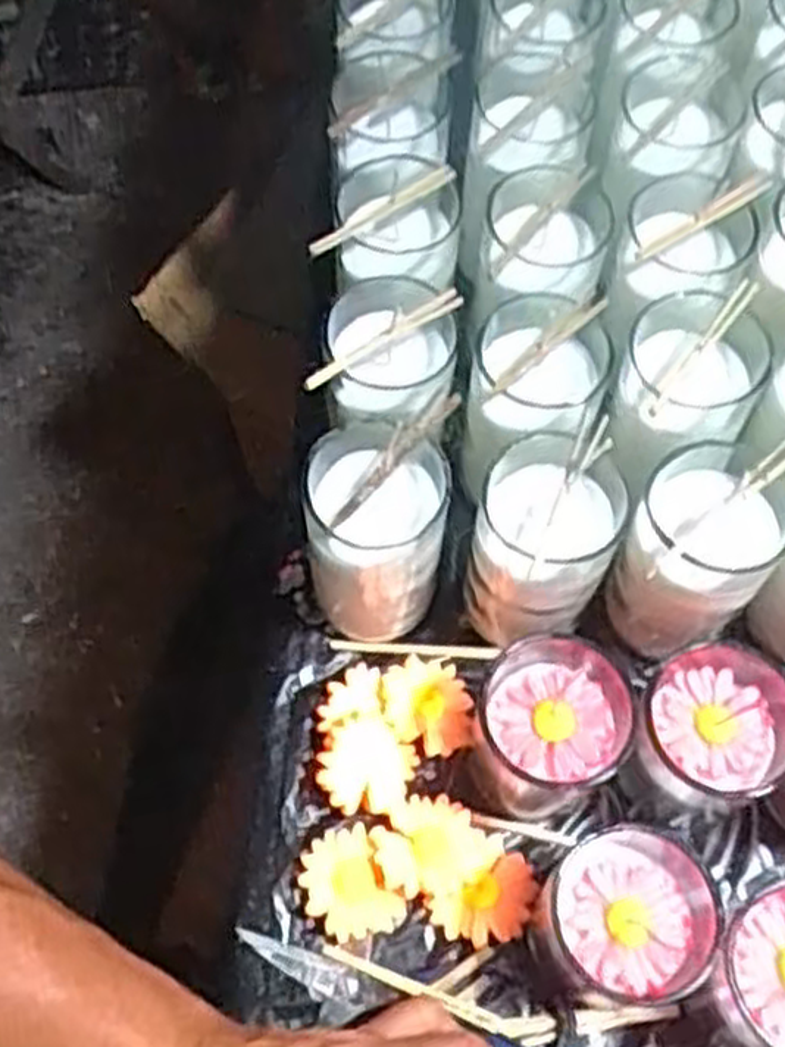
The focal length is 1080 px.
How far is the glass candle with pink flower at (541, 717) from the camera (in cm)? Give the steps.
Edge pixels: (550, 634), (550, 817)
Physical size: about 9.0 cm
Size in pixels = 817 - 634 = 183 px
Distance from the camera = focal length * physical size / size in pixels = 1080 * 9.0 / 183 = 53.1 cm
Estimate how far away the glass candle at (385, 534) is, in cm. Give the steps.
Edge pixels: (376, 422), (376, 643)
Physical size: about 11.3 cm
Size in pixels = 643 - 422 = 221 px
Distance from the camera = focal length * physical size / size in pixels = 1080 * 11.3 / 221 = 55.2 cm
